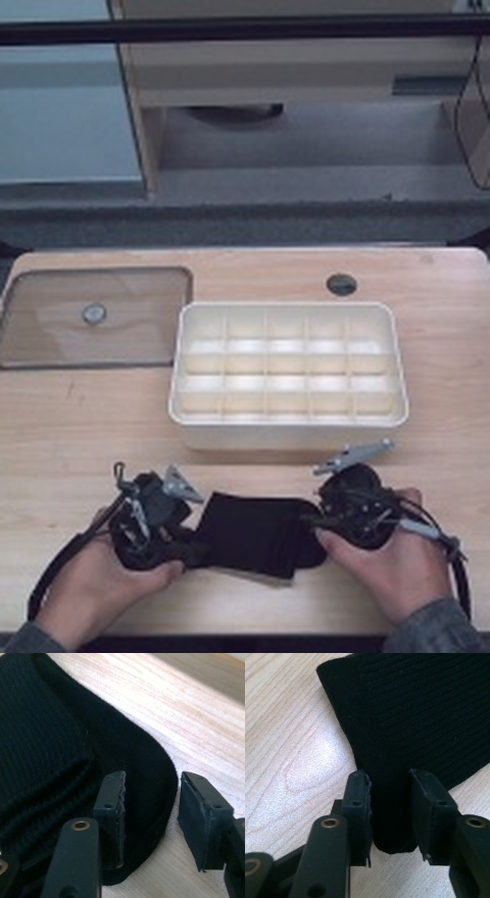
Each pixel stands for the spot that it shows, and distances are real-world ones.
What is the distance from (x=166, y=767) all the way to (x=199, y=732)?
4.1 centimetres

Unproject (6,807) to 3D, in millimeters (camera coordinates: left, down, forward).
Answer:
(50, 14, 98)

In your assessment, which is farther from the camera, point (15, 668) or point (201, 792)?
point (15, 668)

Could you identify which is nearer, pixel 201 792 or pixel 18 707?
pixel 201 792

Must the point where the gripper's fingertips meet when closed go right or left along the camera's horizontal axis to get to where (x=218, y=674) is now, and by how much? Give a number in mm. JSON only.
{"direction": "right", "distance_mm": 44}

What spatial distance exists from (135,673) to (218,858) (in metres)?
0.120

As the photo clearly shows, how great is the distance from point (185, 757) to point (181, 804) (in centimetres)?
4.0

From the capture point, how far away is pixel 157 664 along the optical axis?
0.463 feet

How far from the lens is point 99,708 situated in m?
0.117

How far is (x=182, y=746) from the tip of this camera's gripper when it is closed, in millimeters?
33

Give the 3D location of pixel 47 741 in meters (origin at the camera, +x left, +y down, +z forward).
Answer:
(0.036, -0.017, 0.109)

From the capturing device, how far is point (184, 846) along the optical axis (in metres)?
0.112

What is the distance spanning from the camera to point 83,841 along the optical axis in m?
0.062

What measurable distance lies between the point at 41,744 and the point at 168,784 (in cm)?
6.4

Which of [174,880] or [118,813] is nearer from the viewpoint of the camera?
[118,813]

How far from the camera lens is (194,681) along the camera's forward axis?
133mm

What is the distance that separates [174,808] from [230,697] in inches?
3.06

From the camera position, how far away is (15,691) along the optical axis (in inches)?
5.04

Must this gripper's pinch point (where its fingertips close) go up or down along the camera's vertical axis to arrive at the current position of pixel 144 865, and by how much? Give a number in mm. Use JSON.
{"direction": "down", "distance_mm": 40}

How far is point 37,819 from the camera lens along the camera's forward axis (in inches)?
3.98

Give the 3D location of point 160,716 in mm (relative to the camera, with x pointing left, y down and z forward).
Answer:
(-23, -35, 132)

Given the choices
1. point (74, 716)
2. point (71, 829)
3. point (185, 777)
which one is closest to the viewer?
point (71, 829)

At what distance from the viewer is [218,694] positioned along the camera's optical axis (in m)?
0.128

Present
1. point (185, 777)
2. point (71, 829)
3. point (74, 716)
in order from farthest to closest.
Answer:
point (74, 716)
point (185, 777)
point (71, 829)

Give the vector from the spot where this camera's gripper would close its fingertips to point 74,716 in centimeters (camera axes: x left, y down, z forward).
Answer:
(3.9, -3.6, 0.3)

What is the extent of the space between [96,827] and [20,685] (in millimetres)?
104

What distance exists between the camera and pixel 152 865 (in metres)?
0.113
